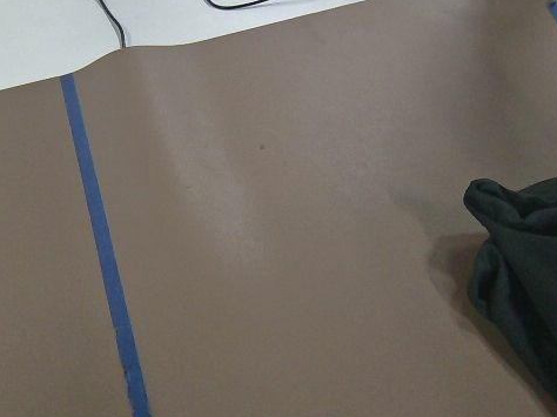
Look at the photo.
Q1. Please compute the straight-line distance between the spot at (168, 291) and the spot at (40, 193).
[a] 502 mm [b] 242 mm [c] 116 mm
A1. [c]

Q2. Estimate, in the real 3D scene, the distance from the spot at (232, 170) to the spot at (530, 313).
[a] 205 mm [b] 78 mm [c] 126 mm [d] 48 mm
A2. [a]

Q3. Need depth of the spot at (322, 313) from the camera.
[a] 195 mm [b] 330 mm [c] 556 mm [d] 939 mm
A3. [b]

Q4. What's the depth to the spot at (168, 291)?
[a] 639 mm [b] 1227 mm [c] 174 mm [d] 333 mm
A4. [d]

